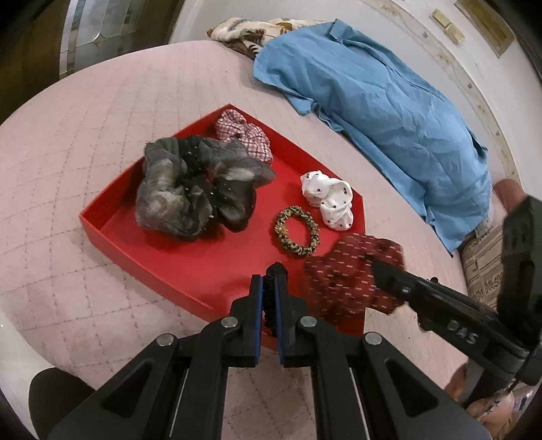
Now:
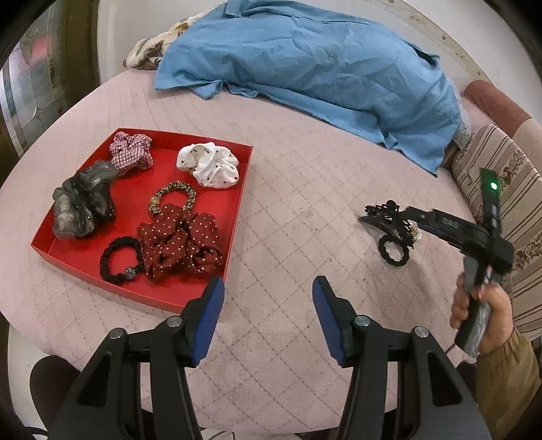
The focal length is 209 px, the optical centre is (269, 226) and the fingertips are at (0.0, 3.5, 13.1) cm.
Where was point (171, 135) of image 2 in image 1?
[290, 145]
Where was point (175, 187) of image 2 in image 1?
[295, 213]
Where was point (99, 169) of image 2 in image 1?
[240, 154]
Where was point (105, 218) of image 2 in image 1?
[227, 224]
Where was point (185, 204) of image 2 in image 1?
[310, 239]
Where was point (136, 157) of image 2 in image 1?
[264, 156]
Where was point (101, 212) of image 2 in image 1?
[230, 215]
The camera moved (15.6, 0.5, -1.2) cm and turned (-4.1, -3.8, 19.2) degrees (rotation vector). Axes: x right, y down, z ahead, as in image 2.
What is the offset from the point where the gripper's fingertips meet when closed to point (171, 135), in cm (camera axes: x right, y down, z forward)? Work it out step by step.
Same point in image 1: (290, 145)
Lens distortion: too large to triangulate
Depth ≈ 26.8 cm
Right of the camera ≈ -14.8 cm
Down from the camera ≈ -13.8 cm
Offset = (right, down, depth) - fingertips = (-14.8, -13.8, 26.8) - (0.0, 3.5, 13.1) = (-14.8, -17.3, 13.7) cm
Would closing now pinch that exact spot? no
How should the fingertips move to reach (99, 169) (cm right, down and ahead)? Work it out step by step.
Same point in image 1: (240, 154)
Lens distortion: too large to triangulate
Depth ≈ 16.9 cm
Right of the camera ≈ -19.0 cm
Down from the camera ≈ -6.5 cm
Offset = (right, down, depth) - fingertips = (-19.0, -6.5, 16.9) - (0.0, 3.5, 13.1) = (-19.0, -10.0, 3.8) cm
Would closing now pinch that exact spot? no
